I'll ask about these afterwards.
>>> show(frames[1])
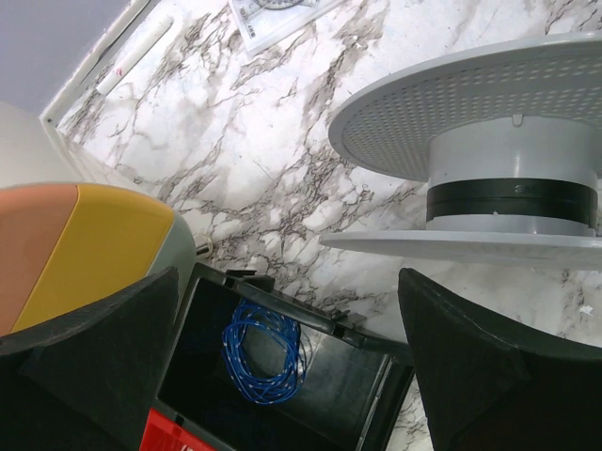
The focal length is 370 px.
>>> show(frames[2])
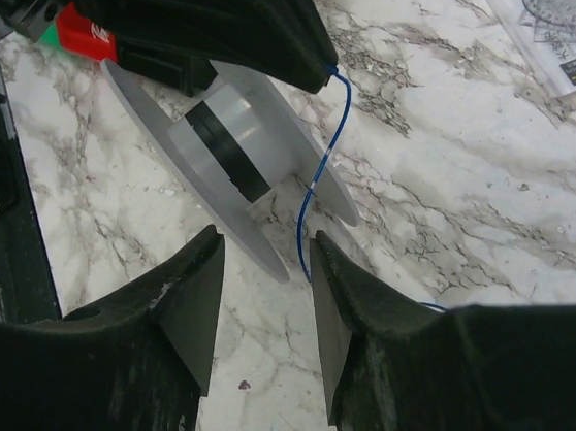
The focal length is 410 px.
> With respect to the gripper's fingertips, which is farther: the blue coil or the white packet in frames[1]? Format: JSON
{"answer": "white packet"}
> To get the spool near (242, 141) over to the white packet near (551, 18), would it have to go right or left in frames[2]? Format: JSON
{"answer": "right"}
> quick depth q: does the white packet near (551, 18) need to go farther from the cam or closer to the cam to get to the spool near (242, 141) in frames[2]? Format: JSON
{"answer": "closer"}
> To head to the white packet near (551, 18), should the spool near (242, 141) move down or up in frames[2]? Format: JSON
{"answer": "up"}
